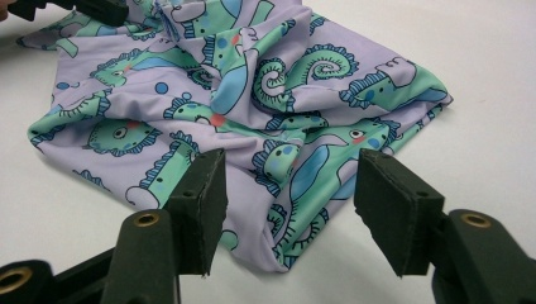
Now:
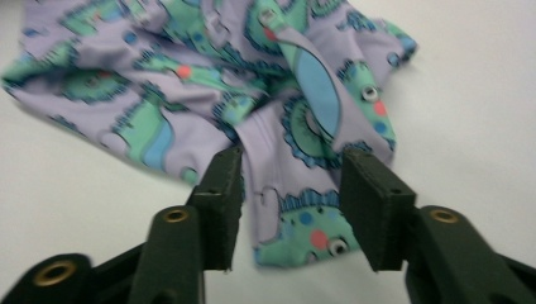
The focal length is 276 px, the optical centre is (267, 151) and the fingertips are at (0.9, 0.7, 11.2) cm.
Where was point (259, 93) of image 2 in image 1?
[298, 140]
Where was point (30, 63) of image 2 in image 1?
[59, 114]
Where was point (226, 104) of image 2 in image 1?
[269, 152]
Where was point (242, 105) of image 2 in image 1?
[285, 153]
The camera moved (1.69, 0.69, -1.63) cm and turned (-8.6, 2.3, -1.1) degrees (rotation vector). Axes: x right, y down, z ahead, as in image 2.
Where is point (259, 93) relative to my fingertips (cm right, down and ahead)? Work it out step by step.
Same point in image 1: (298, 140)
Lens distortion: small
Corrected for the turn = (298, 140) rotated by (8.6, -2.3, 1.1) degrees = (288, 99)
Parallax in x = 288 - 259 = 29 px
Pixels from centre = 288 - 267 = 21 px
Depth = (focal length · move right - pixels from centre · move ahead) / parallax = (276 · 1.69 - 21 · (-1.63)) / 29 = (466.44 - (-34.23)) / 29 = 500.67 / 29 = 17.3 cm
Right of the camera = (x - centre x) · depth / focal length = (259 - 267) · 17.3 / 276 = -0.5 cm
Down from the camera = (y - centre y) · depth / focal length = (93 - 151) · 17.3 / 276 = -3.6 cm
From the fingertips = (right, down, depth) - fingertips = (-0.5, -3.6, 17.3) - (0.9, 0.7, 11.2) = (-1.4, -4.3, 6.1) cm
Between the fingers? no
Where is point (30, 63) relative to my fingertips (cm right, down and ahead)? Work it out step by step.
Same point in image 1: (59, 114)
Lens distortion: small
Corrected for the turn = (59, 114) rotated by (8.6, -2.3, 1.1) degrees = (35, 64)
Parallax in x = 35 - 30 = 5 px, too small to triangulate
Depth ≈ 16.4 cm
Right of the camera = (x - centre x) · depth / focal length = (30 - 267) · 16.4 / 276 = -14.1 cm
Down from the camera = (y - centre y) · depth / focal length = (63 - 151) · 16.4 / 276 = -5.2 cm
From the fingertips = (right, down, depth) - fingertips = (-14.1, -5.2, 16.4) - (0.9, 0.7, 11.2) = (-15.0, -5.9, 5.2) cm
Between the fingers? no
